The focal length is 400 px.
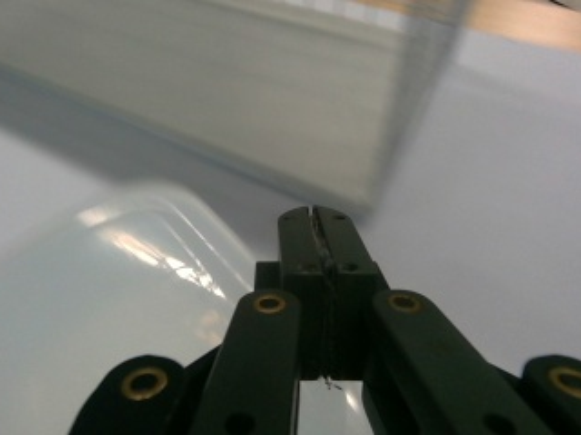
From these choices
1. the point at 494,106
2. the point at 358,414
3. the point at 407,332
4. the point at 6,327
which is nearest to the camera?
the point at 407,332

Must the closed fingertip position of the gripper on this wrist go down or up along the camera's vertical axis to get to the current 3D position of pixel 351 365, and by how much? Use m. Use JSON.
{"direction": "down", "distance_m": 0.023}

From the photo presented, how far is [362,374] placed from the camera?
0.08 meters

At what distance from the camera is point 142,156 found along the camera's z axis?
0.806 feet

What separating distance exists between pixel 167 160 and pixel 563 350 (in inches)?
8.94

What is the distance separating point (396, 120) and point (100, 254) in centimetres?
18.3

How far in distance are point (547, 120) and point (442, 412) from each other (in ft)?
0.86

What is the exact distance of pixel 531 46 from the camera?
0.29 m

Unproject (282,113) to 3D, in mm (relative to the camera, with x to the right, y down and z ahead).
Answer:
(-5, -63, 239)

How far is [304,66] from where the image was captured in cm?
26.3

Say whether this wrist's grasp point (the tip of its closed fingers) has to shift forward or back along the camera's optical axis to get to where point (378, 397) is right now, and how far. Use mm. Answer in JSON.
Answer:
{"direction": "back", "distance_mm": 42}

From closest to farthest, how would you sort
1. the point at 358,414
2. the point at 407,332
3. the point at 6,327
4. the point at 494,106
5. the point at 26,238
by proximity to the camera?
the point at 407,332, the point at 358,414, the point at 6,327, the point at 26,238, the point at 494,106

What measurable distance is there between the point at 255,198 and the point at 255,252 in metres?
0.04

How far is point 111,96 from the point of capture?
25.4 cm

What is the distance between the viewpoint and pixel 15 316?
19.1cm

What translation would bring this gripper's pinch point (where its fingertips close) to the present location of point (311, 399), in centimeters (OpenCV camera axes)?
(0.4, 7.1, 5.5)

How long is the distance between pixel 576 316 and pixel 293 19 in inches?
10.17

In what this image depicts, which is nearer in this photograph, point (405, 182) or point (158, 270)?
point (158, 270)

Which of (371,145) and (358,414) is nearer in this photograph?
(358,414)

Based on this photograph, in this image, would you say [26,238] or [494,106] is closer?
[26,238]

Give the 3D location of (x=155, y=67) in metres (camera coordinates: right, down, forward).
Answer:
(-0.093, -0.103, 0.268)

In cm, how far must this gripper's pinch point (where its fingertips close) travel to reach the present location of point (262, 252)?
9.6

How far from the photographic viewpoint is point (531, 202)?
0.22 m

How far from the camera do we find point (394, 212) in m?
0.22

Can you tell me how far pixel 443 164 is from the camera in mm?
234

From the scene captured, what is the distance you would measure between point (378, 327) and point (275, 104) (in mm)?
198

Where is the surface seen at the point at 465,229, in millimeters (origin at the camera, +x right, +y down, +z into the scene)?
(92, 6, 210)
